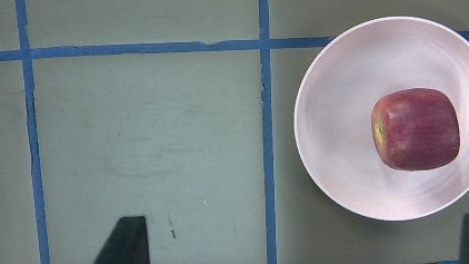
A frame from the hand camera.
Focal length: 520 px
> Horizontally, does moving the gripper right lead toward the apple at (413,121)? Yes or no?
yes
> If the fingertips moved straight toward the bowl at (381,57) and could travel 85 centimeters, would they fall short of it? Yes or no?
no
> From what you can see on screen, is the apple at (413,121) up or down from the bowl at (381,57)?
down
